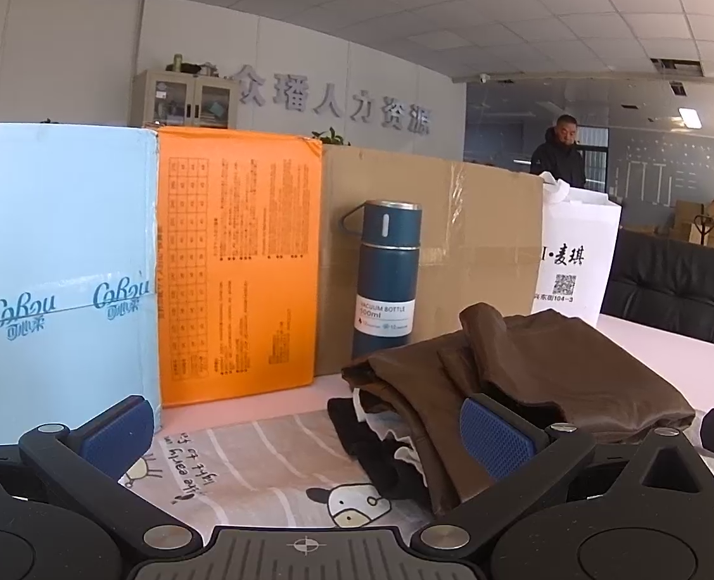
How far is the folded brown garment at (547,374) from me, looking through this camera (mm)?
=> 356
Which of the two, the orange box at (237,266) or pixel (133,264), is further from the camera?
=> orange box at (237,266)
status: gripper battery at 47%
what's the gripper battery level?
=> 47%
Does the camera see the cartoon-print sheet at (281,456) at a greater distance than pixel (376,223)?
=> No.
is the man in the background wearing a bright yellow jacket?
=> no, his jacket is dark
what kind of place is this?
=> it looks like an office with big characters on the wall.
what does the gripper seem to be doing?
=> maybe handling the folded clothes
distance the folded brown garment at (547,374) and the blue vacuum bottle at (386,276)
Answer in mm.
=> 205
